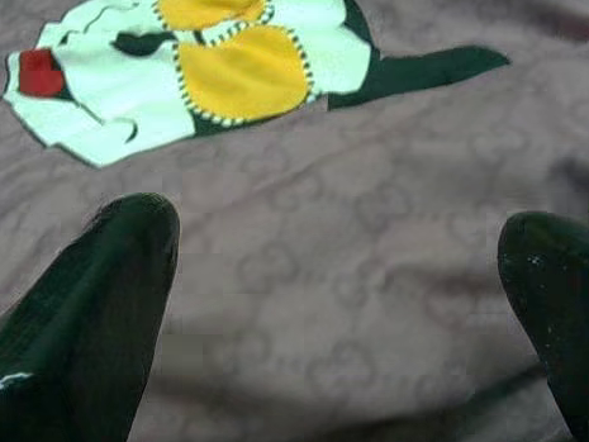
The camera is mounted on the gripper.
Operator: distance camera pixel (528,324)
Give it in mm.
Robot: Around 92 mm
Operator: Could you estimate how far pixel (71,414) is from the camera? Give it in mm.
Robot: Around 62 mm
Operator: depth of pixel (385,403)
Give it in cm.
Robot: Around 13.9 cm
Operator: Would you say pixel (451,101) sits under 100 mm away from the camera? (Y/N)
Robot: N
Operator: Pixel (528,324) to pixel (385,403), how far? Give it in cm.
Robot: Around 5.9 cm
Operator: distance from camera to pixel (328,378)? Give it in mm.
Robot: Around 138 mm
